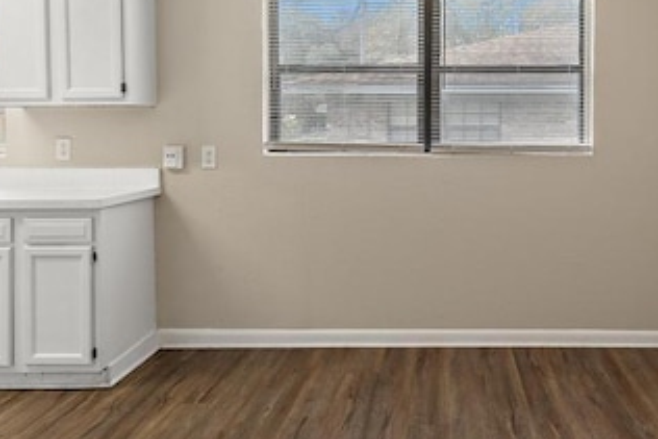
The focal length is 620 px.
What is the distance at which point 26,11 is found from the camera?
357 cm

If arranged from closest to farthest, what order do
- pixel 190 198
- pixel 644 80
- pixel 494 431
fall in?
pixel 494 431 < pixel 644 80 < pixel 190 198

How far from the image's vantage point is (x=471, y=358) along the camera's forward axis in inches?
135

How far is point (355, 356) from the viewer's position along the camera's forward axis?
3.61 metres

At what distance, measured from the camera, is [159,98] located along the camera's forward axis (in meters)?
3.80

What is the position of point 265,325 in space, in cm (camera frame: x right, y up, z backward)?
(-34, -60, -385)

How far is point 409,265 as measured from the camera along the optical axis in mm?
3653

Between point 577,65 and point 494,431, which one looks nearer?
point 494,431

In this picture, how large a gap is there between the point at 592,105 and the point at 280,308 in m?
2.16

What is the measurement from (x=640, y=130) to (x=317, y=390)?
224 cm

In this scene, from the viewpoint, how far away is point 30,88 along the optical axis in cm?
364

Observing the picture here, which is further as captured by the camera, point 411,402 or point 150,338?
point 150,338

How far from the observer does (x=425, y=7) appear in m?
3.49

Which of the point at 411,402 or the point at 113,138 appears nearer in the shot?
the point at 411,402

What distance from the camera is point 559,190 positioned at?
344cm

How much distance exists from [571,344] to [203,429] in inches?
79.1

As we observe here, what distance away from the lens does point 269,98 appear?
12.2 feet

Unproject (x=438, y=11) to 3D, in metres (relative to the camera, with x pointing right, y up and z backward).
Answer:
(0.63, 1.22, -3.48)

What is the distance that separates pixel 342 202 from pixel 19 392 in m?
1.80

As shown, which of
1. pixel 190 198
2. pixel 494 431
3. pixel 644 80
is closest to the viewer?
pixel 494 431

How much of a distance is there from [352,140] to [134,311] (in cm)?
150

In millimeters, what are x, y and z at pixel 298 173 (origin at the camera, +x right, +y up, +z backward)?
(-156, 277, -3709)

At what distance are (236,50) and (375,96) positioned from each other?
0.84 m
